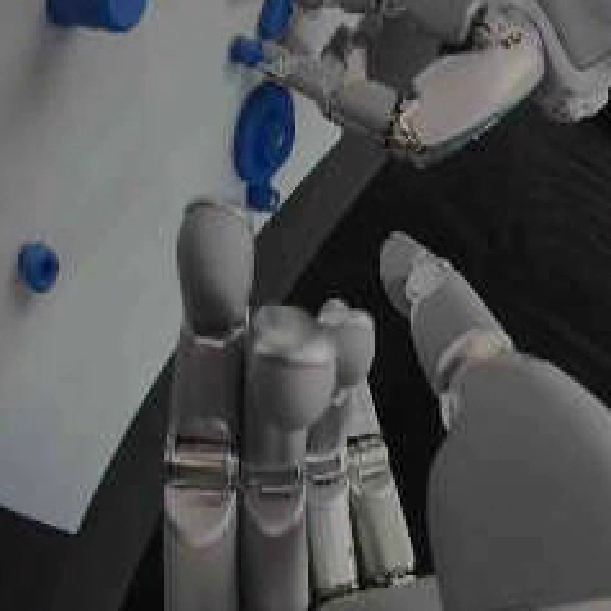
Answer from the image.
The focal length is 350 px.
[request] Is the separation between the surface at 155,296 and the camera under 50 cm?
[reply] yes
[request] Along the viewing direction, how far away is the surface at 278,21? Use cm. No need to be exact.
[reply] 22 cm from the camera.
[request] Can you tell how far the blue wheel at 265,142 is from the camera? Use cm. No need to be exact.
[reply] 26 cm, roughly.
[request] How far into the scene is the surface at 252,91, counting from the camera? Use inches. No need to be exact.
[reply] 10 in, roughly.
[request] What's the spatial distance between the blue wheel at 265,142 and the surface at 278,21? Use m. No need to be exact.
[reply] Estimated: 0.07 m.
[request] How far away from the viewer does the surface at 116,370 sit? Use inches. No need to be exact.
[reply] Close to 9 in.
